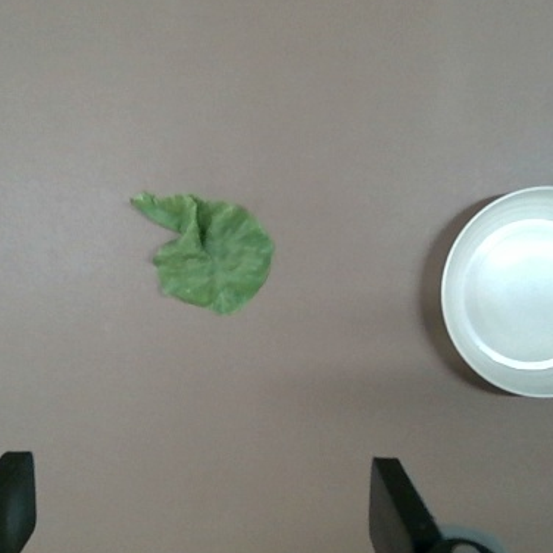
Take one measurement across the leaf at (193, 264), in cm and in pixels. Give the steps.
Physical size ~ 9.8 cm
Edge pixels: (185, 301), (207, 202)
Size in pixels = sqrt((207 - 185)**2 + (301 - 202)**2) = 101 px
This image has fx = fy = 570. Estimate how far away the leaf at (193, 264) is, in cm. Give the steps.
Distance from the camera = focal length * physical size / size in pixels = 570 * 9.8 / 101 = 55.3 cm
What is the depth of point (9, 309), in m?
0.55
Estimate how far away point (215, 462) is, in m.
0.56
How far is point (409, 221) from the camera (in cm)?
55.3
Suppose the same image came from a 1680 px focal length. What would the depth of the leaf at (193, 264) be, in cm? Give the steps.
Distance from the camera = focal length * physical size / size in pixels = 1680 * 9.8 / 101 = 163.0 cm
